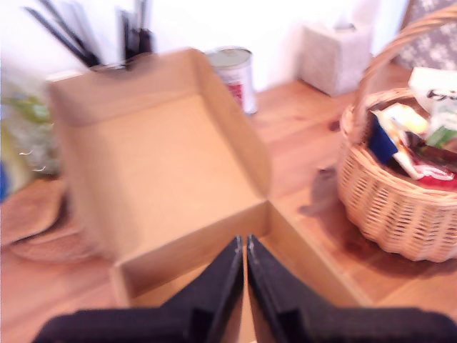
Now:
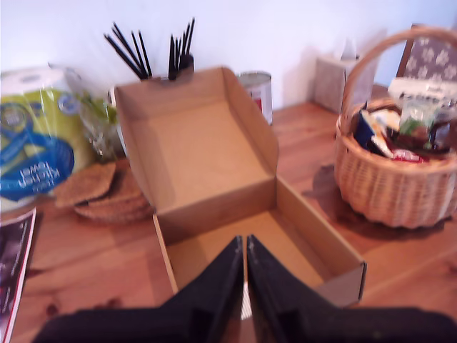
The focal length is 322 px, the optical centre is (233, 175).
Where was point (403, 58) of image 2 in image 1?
[401, 26]
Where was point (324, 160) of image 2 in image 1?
[321, 161]
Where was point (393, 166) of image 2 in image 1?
[423, 196]
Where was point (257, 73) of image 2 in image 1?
[234, 48]
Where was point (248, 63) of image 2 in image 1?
[224, 37]
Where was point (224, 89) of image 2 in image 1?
[196, 79]
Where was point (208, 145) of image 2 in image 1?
[180, 159]
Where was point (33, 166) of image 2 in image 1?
out of view
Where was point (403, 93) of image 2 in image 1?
[432, 92]
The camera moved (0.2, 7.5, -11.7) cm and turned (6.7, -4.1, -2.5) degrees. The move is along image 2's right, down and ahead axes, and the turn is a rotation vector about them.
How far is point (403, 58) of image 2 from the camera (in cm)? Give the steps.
Match in image 1: (401, 26)
Lens distortion: small
With the camera's turn undone = (401, 26) rotated by (-6.7, 4.1, 2.5) degrees = (429, 72)
Parallax in x = 429 − 403 = 26 px
Pixels from centre = 429 − 233 = 196 px
Depth = (focal length × move right − pixels from centre × move ahead) / parallax = (322 × 0.2 − 196 × (-11.7)) / 26 = (64.4 − (-2293.2)) / 26 = 2357.6 / 26 = 90.7 cm
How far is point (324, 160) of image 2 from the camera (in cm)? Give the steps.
Match in image 1: (321, 161)
Lens distortion: small
With the camera's turn undone = (321, 161) rotated by (-6.7, 4.1, 2.5) degrees = (346, 203)
Parallax in y = 203 − 160 = 43 px
Pixels from centre = 203 − 175 = 28 px
Depth = (focal length × move down − pixels from centre × move ahead) / parallax = (322 × 7.5 − 28 × (-11.7)) / 43 = (2415 − (-327.6)) / 43 = 2742.6 / 43 = 63.8 cm
